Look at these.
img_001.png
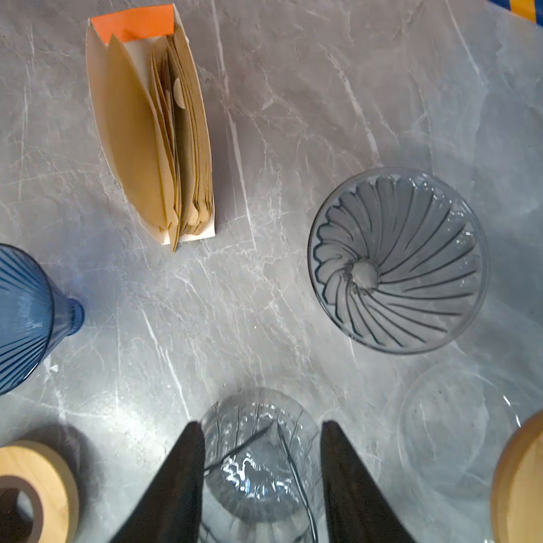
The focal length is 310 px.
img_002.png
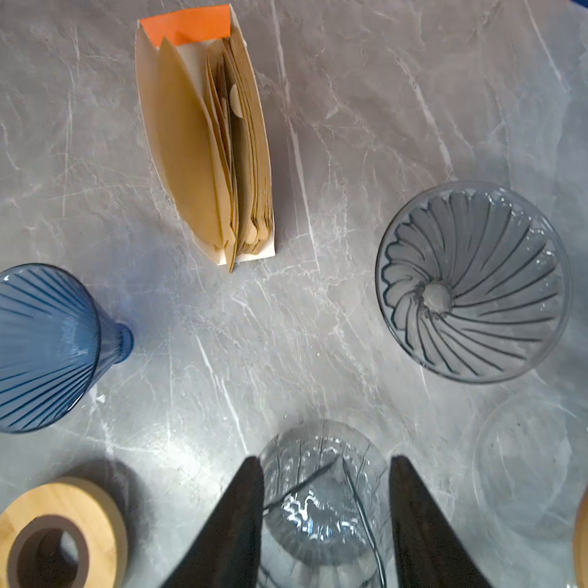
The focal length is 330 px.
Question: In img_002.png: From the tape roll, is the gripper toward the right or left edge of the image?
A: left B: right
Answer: B

